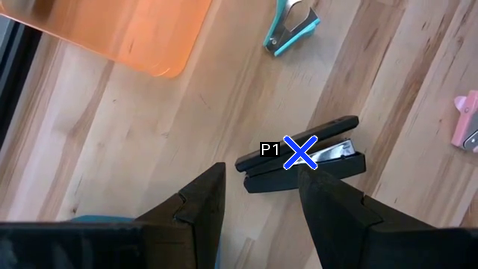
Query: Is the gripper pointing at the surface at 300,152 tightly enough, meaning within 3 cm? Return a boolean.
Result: False
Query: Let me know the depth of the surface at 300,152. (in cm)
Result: 22.9 cm
